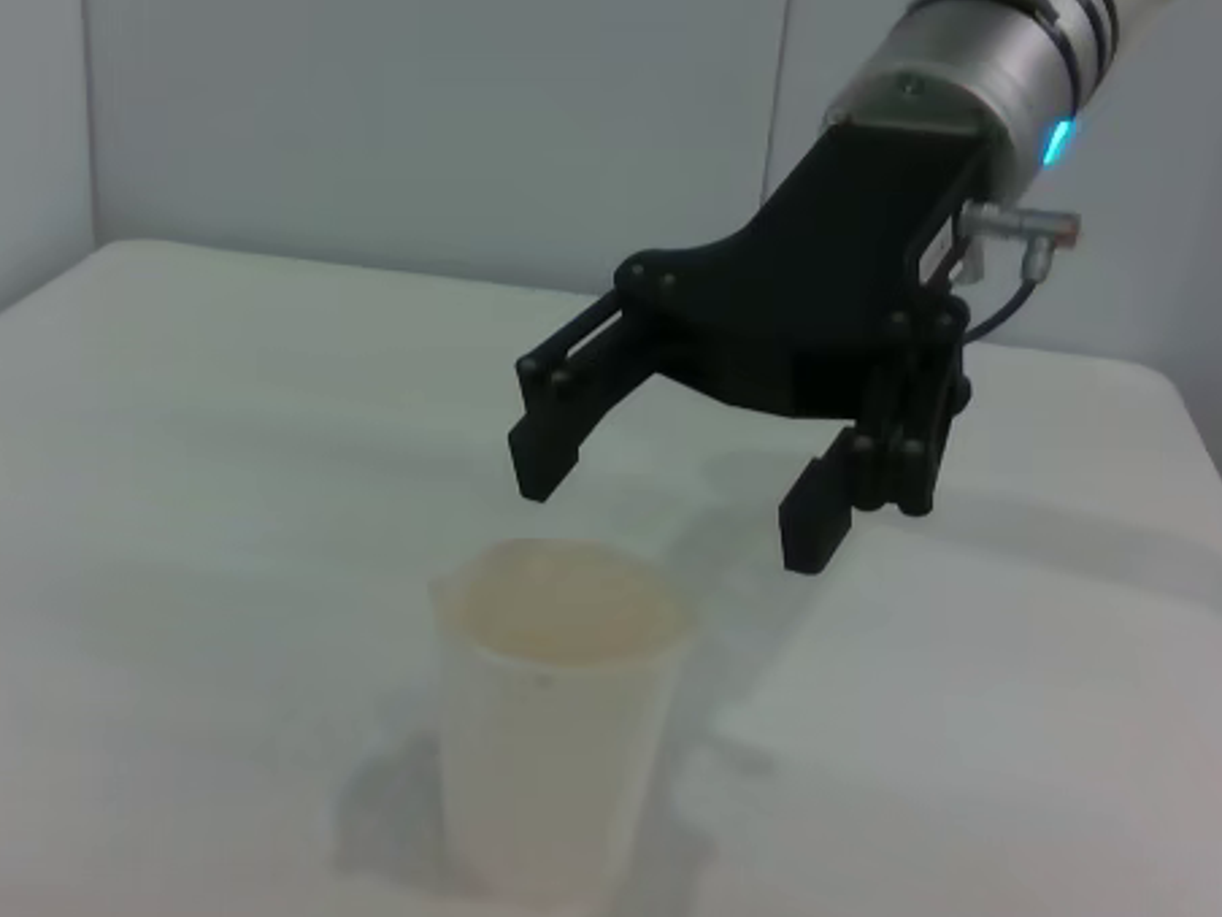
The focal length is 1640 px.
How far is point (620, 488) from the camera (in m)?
0.702
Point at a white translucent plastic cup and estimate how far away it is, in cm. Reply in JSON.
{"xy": [560, 726], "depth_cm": 41.2}
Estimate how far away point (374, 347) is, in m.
0.839
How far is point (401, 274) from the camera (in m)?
0.955
